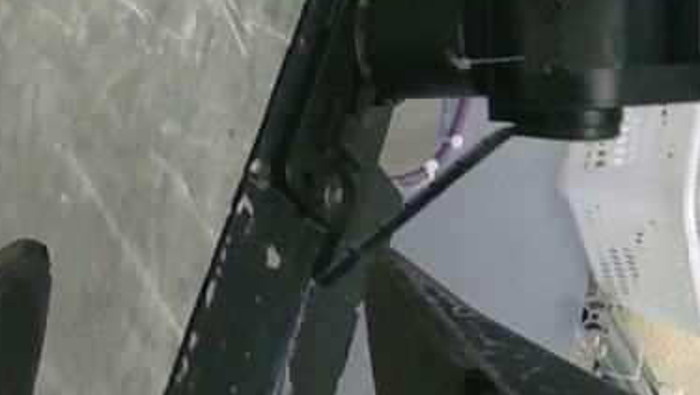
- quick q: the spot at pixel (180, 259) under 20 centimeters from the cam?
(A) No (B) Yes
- (A)
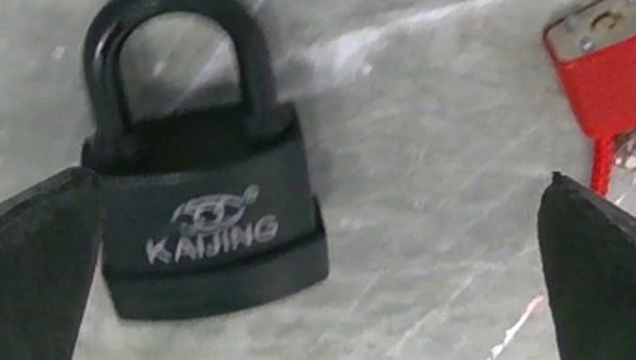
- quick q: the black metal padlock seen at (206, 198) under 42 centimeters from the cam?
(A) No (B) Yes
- (B)
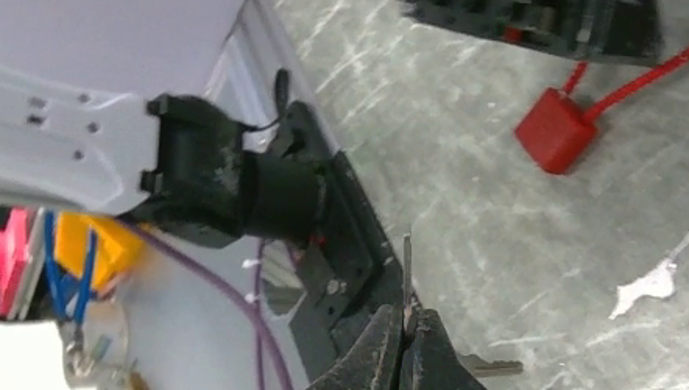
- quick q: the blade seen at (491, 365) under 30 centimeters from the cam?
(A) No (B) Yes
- (A)
